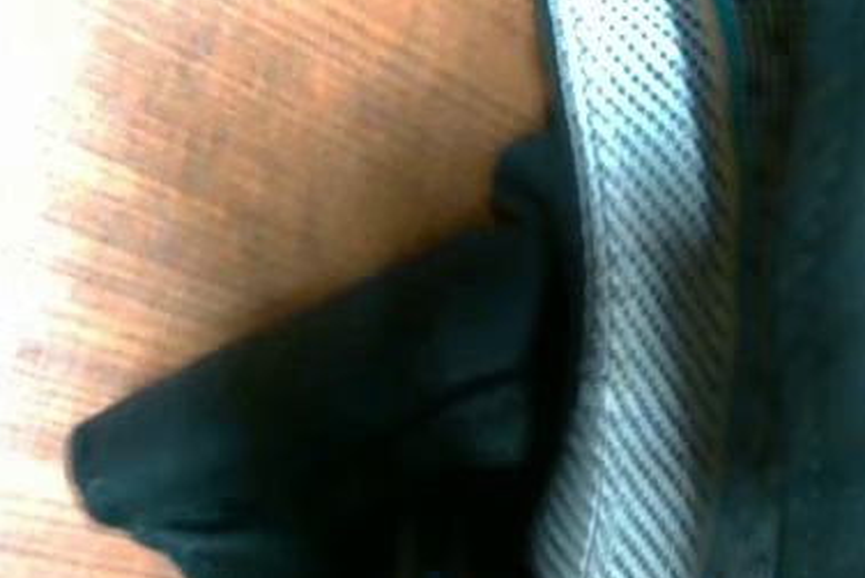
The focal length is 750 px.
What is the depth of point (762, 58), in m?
0.097
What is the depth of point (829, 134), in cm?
10.4
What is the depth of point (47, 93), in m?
0.074
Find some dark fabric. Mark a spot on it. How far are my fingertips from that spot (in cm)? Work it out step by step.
Where the fingertips would meet: pixel (433, 515), depth: about 9.5 cm
Dark fabric: pixel (318, 466), depth: about 9.2 cm
Ahead = object depth - fingertip depth = 9.2 - 9.5 = -0.3 cm
Right of the fingertips: about -1.4 cm
Down from the fingertips: about -0.7 cm
Total distance = sqrt(ahead^2 + right^2 + down^2) = sqrt((-0.3)^2 + (-1.4)^2 + (-0.7)^2) = 1.6 cm
